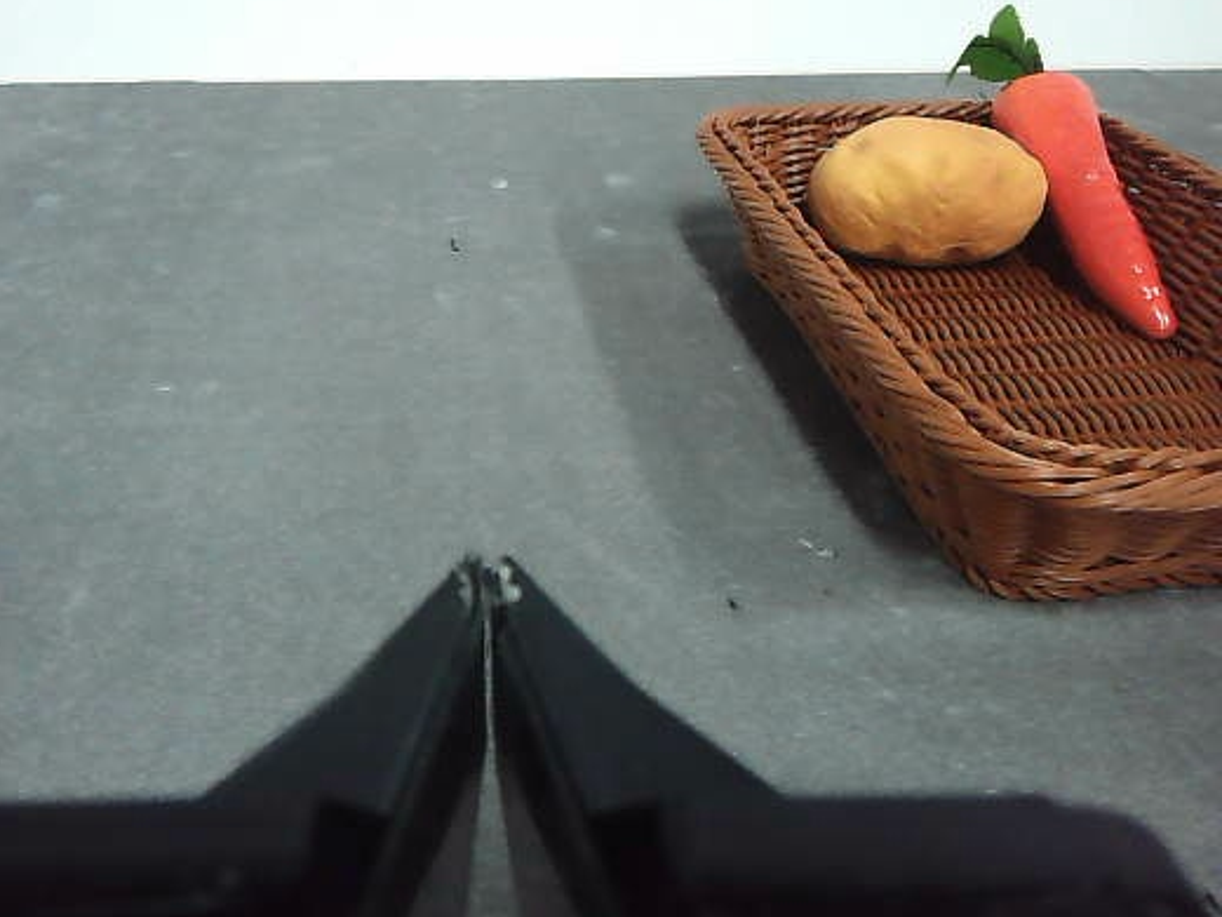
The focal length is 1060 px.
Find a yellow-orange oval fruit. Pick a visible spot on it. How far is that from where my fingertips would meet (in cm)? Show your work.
Where the fingertips would meet: at (487, 593), depth ≈ 13.3 cm
Yellow-orange oval fruit: at (910, 189), depth ≈ 43.5 cm
Ahead = object depth − fingertip depth = 43.5 − 13.3 = 30.2 cm
Right of the fingertips ≈ 17.2 cm
Down from the fingertips ≈ -10.3 cm
Distance = √(ahead² + right² + down²) = √(30.2² + 17.2² + (-10.3)²) = 36.2 cm
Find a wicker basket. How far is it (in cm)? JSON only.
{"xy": [1063, 417], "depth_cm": 36.6}
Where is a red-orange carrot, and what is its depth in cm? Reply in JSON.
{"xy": [1046, 106], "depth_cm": 46.0}
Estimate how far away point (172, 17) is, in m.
0.703
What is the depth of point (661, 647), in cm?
28.9
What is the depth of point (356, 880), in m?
0.065
